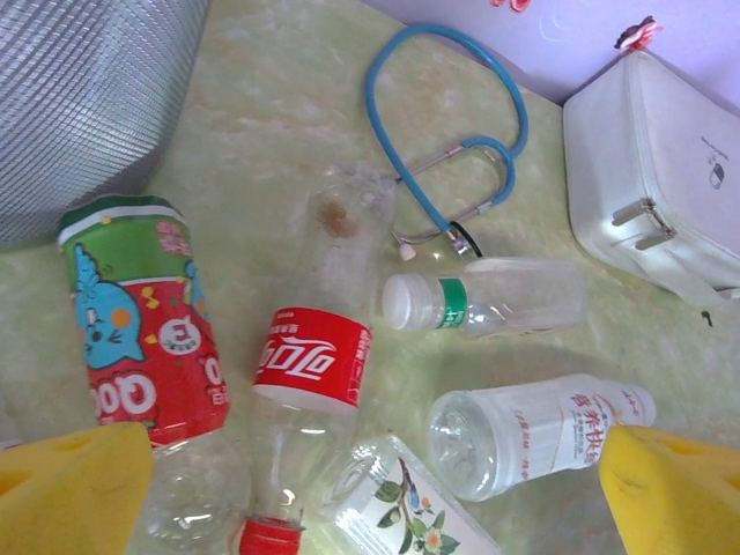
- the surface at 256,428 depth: 25 centimeters
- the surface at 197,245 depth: 29 centimeters
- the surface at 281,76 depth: 37 centimeters
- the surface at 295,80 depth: 38 centimeters
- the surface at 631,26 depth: 47 centimeters
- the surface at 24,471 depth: 7 centimeters
